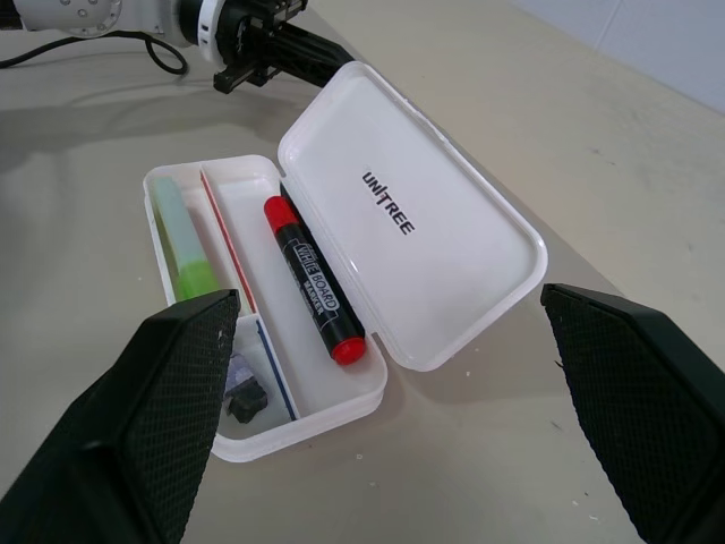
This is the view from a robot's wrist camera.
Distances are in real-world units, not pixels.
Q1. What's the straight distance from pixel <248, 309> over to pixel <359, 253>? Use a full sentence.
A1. The actual distance between pixel <248, 309> and pixel <359, 253> is close to 6.7 centimeters.

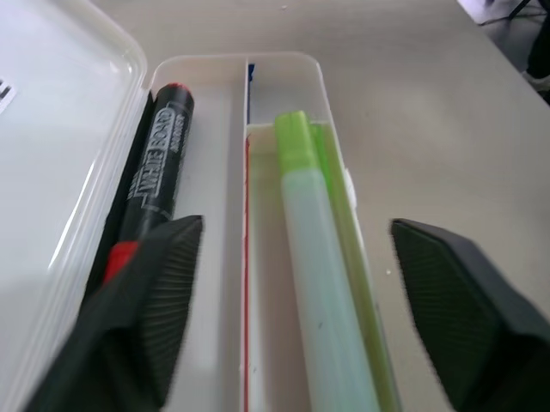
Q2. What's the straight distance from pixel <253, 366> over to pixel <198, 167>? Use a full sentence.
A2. The actual distance between pixel <253, 366> and pixel <198, 167> is close to 9.0 centimeters.

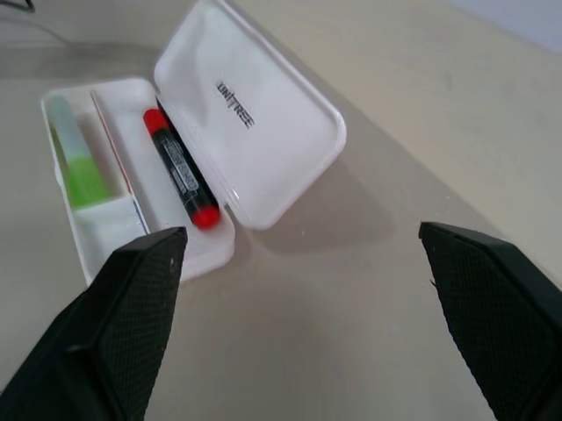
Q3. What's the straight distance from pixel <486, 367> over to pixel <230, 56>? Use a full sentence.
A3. The actual distance between pixel <486, 367> and pixel <230, 56> is close to 24.1 centimeters.

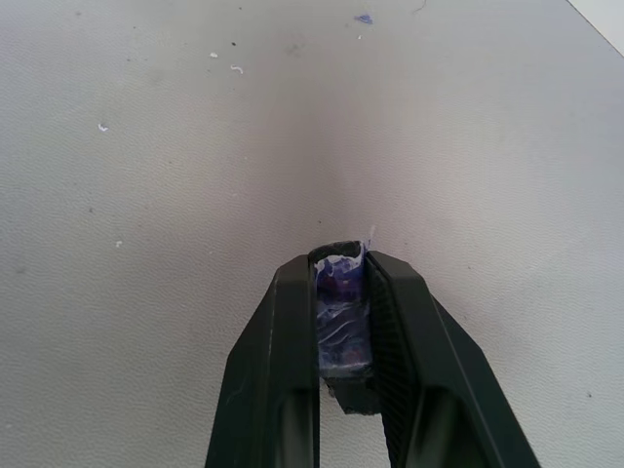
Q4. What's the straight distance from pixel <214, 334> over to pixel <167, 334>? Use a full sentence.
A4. The actual distance between pixel <214, 334> and pixel <167, 334> is close to 1.2 centimeters.

